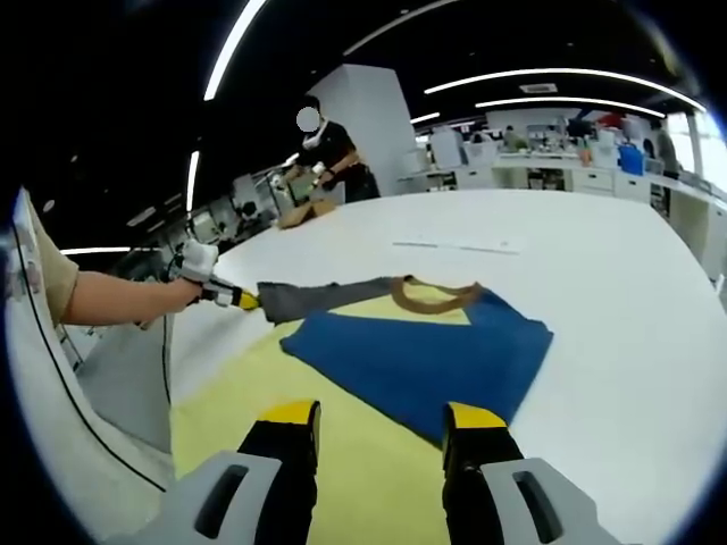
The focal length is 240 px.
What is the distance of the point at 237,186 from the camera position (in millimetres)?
4477

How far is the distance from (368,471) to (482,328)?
0.577 feet

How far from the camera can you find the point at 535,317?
0.23 m

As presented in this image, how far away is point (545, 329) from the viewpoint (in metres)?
0.20

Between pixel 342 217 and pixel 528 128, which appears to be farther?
pixel 528 128

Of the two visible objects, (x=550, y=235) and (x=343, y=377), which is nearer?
(x=343, y=377)

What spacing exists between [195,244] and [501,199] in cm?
83.3

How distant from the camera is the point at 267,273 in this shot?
2.172 ft

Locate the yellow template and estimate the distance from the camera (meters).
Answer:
[341,454], 0.161 meters

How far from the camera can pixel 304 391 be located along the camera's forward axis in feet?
0.76

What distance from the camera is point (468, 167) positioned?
195.6cm

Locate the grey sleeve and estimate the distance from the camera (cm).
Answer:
[318,298], 39.7 cm

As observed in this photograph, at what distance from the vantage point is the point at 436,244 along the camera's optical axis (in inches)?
18.87

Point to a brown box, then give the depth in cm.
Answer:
[304,214], 127.2 cm

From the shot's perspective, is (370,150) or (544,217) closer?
(544,217)

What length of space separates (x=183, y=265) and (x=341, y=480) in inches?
17.59

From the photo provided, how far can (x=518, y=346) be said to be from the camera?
0.638 feet

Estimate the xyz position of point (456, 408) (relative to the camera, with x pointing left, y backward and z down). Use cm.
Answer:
(-3.5, -9.2, 5.2)

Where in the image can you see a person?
[329, 153]

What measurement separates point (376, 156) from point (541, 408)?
303.5 cm

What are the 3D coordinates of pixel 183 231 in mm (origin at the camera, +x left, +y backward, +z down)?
(4240, -3982, -1301)
